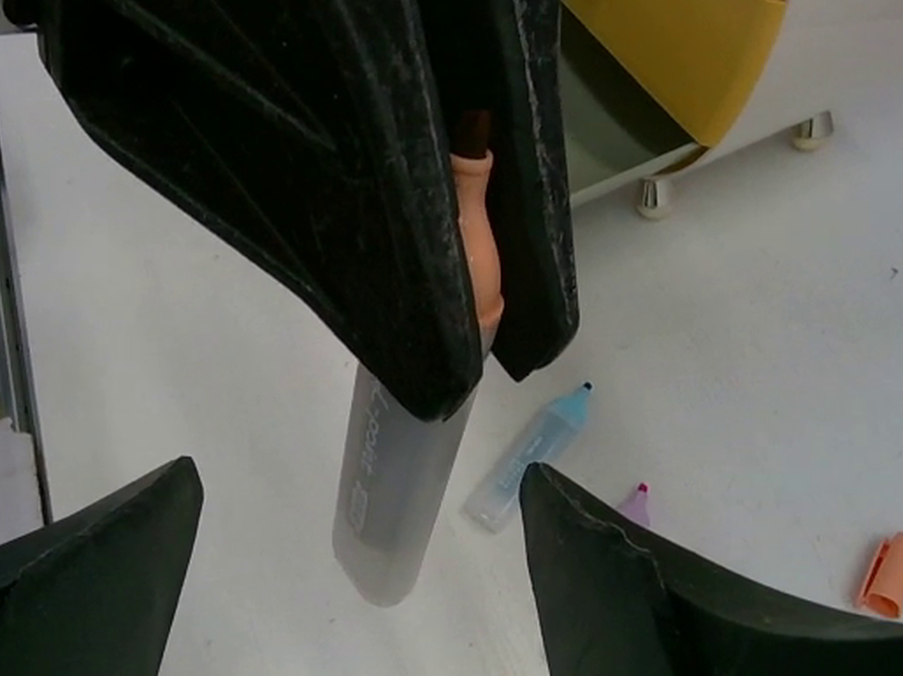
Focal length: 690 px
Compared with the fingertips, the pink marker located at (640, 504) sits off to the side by 14.0 cm to the right.
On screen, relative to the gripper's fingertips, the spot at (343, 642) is lower.
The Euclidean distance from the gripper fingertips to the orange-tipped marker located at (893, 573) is 31.6 cm.
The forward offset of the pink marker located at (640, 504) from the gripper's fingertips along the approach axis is 10.8 cm.
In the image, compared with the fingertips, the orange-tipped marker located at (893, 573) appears lower.
